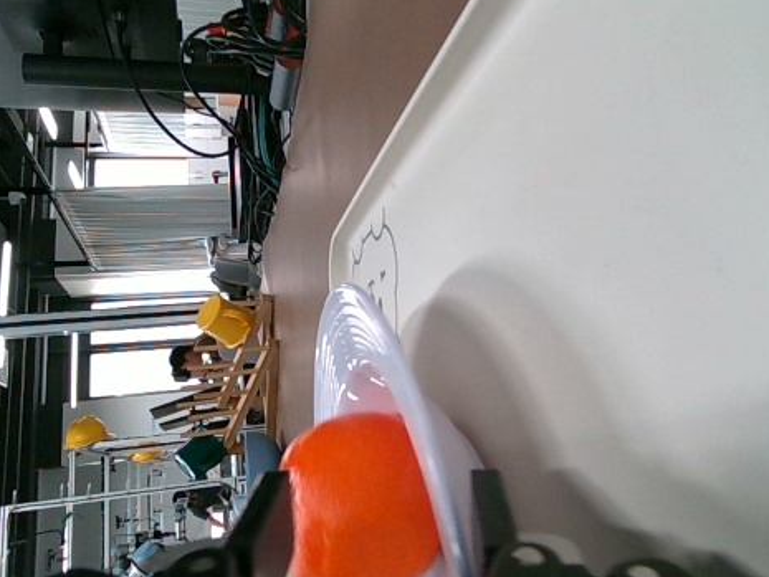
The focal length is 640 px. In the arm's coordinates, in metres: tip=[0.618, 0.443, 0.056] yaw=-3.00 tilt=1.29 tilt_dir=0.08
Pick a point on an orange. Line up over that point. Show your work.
Orange: at (364, 524)
Spot straight below the gripper: (434, 492)
Error right in the image ≈ -0.044 m
Error up in the image ≈ -0.027 m
Image right, in the arm's axes = (cos(yaw), sin(yaw)) = (cos(-3.00), sin(-3.00)) = (-0.990, -0.141)
Image up, in the arm's axes = (-sin(yaw), cos(yaw)) = (0.141, -0.990)
Move = error right × image right + error up × image up = -0.044 × (-0.990, -0.141) + (-0.027) × (0.141, -0.990) = (0.040, 0.033) m
New position = tip + move = (0.618, 0.443) + (0.040, 0.033) = (0.658, 0.476) m
Distance to move = √(0.040² + 0.033²) = 0.052 m
Lined up already (within 0.02 m)? 0.052 ≥ 0.02, so no
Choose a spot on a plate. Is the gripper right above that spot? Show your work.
Plate: at (354, 362)
Spot straight below the gripper: (434, 492)
Error right in the image ≈ -0.120 m
Error up in the image ≈ 0.010 m
Image right, in the arm's axes = (cos(yaw), sin(yaw)) = (cos(-3.00), sin(-3.00)) = (-0.990, -0.141)
Image up, in the arm's axes = (-sin(yaw), cos(yaw)) = (0.141, -0.990)
Move = error right × image right + error up × image up = -0.120 × (-0.990, -0.141) + 0.010 × (0.141, -0.990) = (0.120, 0.007) m
New position = tip + move = (0.618, 0.443) + (0.120, 0.007) = (0.738, 0.450) m
Distance to move = √(0.120² + 0.007²) = 0.120 m
Lined up (within 0.02 m)? 0.120 ≥ 0.02, so no
